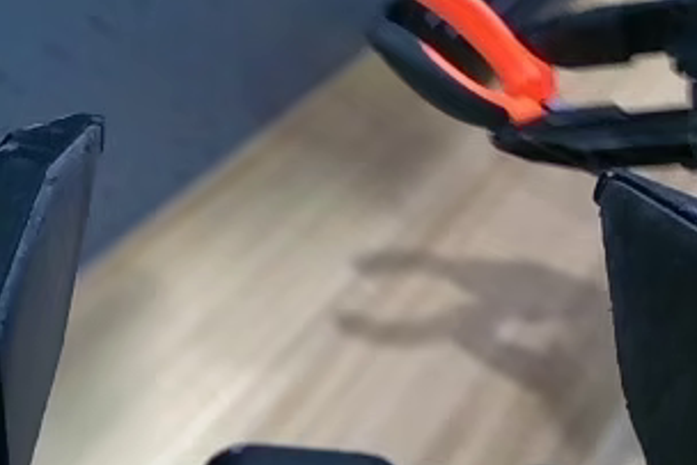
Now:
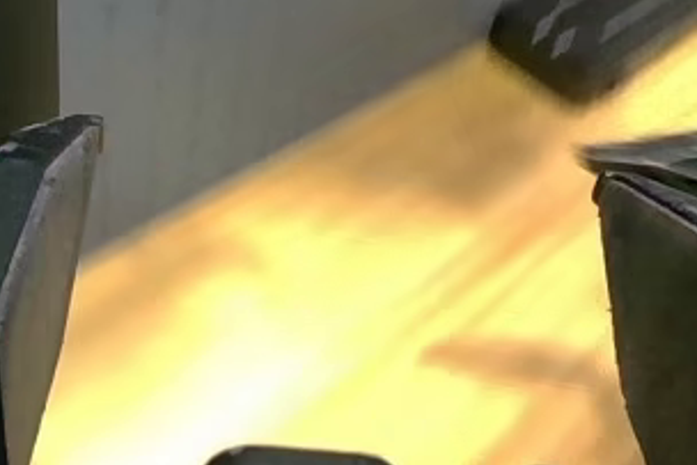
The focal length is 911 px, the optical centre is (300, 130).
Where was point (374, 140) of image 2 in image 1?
[287, 151]
